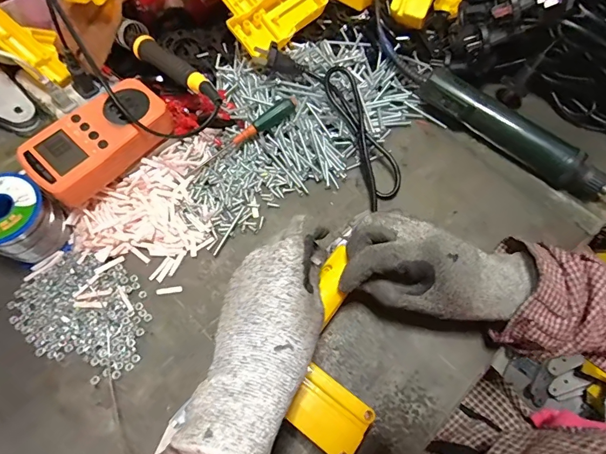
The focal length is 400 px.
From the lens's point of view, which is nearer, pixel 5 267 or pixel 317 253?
pixel 317 253

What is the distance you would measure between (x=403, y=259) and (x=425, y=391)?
130 mm

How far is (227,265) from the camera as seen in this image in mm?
383

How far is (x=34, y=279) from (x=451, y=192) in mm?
415

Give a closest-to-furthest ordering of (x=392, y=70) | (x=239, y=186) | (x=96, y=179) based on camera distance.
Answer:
(x=96, y=179) → (x=239, y=186) → (x=392, y=70)

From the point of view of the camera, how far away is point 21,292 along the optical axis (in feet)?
1.219

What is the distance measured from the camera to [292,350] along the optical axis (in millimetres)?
248

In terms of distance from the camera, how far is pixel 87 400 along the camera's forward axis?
13.25 inches

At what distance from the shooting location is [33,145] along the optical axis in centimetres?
36.2

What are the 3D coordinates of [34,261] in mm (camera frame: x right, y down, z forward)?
(-249, 32, 382)

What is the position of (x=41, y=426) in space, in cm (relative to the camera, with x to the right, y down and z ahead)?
(-20.7, 15.9, 32.9)

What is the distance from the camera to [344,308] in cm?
36.7

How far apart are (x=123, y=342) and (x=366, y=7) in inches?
17.66

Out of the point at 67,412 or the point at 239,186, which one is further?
the point at 239,186

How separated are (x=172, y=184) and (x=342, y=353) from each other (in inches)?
9.16

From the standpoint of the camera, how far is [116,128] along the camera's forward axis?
1.206ft

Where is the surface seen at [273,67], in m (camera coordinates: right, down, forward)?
(-0.030, -0.166, 0.413)

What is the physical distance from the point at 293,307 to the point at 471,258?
14.5cm

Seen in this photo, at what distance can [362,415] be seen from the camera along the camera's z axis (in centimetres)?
28.6

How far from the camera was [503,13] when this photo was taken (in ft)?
1.281

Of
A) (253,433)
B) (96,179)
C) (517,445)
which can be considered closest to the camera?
(253,433)

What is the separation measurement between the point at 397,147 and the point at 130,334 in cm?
32.2
